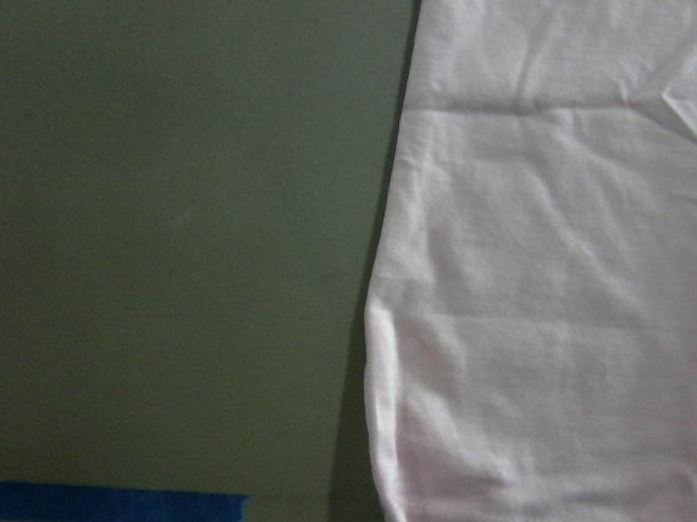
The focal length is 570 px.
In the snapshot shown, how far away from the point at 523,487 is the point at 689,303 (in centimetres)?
7.7

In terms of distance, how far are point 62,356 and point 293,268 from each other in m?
0.066

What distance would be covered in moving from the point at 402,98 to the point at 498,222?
0.047 m

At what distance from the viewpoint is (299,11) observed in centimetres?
17.0

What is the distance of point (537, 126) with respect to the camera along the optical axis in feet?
0.568

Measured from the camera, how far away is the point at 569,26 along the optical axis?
0.177 meters

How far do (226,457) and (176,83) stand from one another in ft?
0.348

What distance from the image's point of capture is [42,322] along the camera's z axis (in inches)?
6.08

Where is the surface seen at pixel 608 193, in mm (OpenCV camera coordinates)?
(80, -21, 173)

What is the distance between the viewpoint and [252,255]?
161 mm

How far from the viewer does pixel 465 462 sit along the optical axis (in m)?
0.160

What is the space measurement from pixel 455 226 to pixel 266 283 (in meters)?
0.058

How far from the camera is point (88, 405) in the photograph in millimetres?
153

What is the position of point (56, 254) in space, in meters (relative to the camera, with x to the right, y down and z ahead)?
(-0.079, -0.002, 0.157)

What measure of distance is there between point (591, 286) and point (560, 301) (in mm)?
11

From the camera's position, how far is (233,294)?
16.0cm

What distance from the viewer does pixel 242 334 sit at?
15.9cm

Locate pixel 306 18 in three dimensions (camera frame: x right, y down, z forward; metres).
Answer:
(-0.012, -0.071, 0.170)
